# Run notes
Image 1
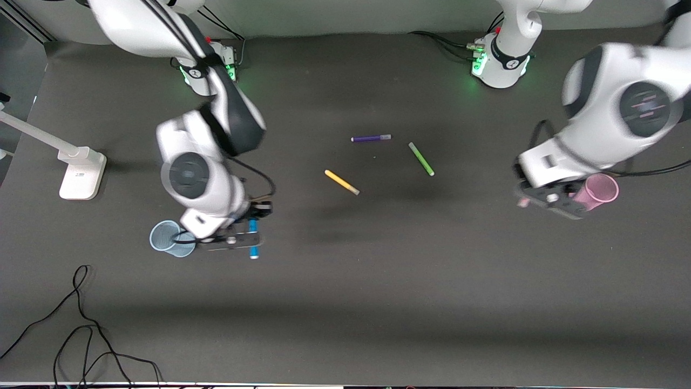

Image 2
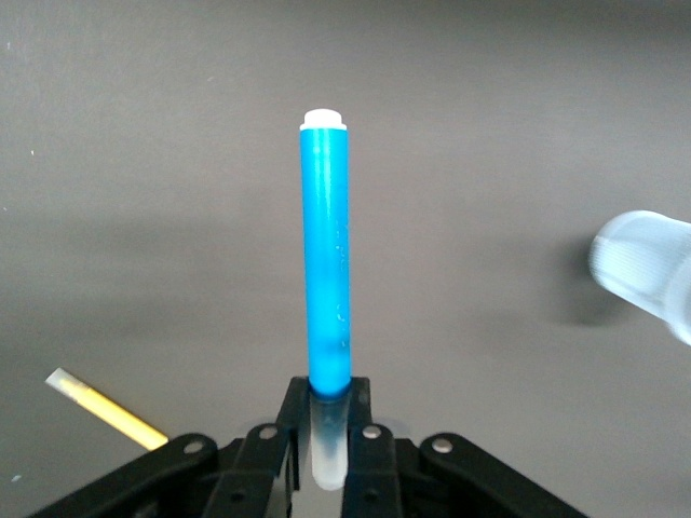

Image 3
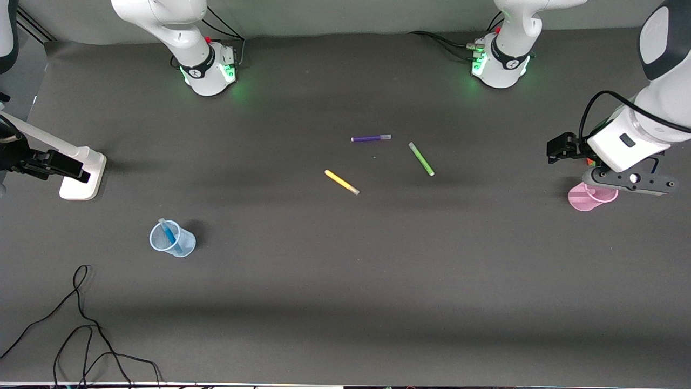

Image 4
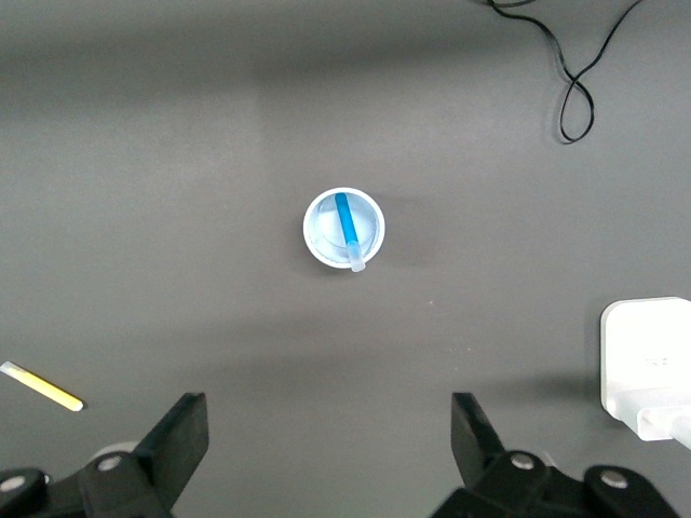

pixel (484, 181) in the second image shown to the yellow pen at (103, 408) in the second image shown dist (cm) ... 43
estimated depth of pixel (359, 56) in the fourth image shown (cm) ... 53
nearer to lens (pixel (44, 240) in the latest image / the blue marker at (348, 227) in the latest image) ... blue marker at (348, 227) in the latest image
